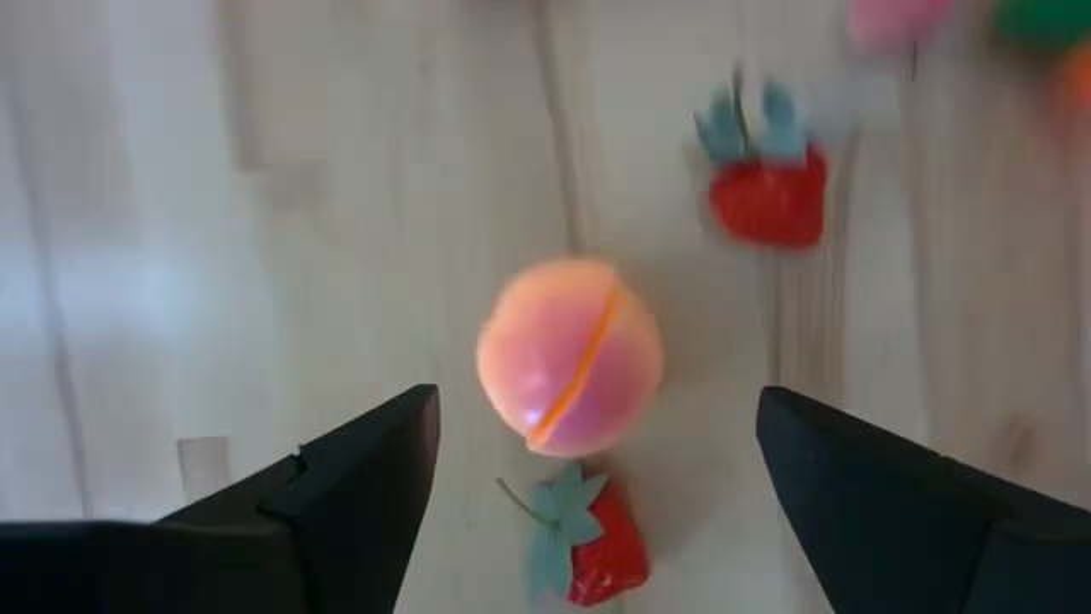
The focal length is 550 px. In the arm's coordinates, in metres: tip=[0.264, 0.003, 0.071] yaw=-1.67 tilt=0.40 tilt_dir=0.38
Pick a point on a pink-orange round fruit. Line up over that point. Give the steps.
Pink-orange round fruit: at (570, 347)
Where the gripper would land: (614, 388)
Offset right in the image ~ -0.011 m
Offset up in the image ~ 0.010 m
Image right, in the arm's axes = (cos(yaw), sin(yaw)) = (cos(-1.67), sin(-1.67)) = (-0.099, -0.995)
Image up, in the arm's axes = (-sin(yaw), cos(yaw)) = (0.995, -0.099)
Move = offset right * image right + offset up * image up = -0.011 * (-0.099, -0.995) + 0.010 * (0.995, -0.099) = (0.011, 0.010) m
Target = tip + move = (0.264, 0.003) + (0.011, 0.010) = (0.275, 0.013) m
Length of the move = sqrt(0.011**2 + 0.010**2) = 0.015 m
Lined up to begin with (within 0.02 m)? 0.015 < 0.02, so yes
